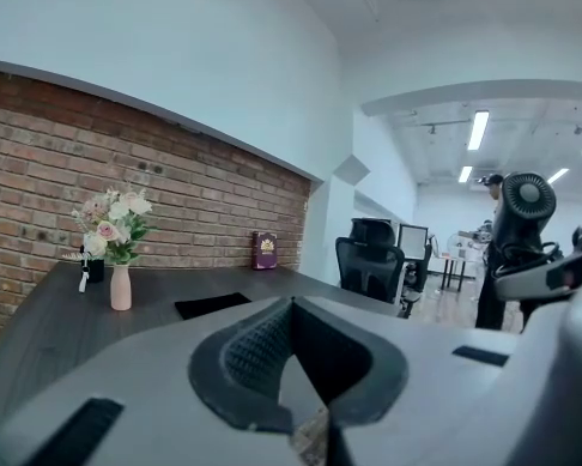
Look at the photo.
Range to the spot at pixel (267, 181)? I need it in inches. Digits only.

44.2

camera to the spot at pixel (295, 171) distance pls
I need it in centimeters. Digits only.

120.0

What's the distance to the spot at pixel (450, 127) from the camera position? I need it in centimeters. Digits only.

221.2

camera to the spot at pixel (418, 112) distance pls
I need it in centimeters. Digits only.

210.1

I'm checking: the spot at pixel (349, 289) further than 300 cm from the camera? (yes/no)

No

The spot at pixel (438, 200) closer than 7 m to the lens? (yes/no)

Yes

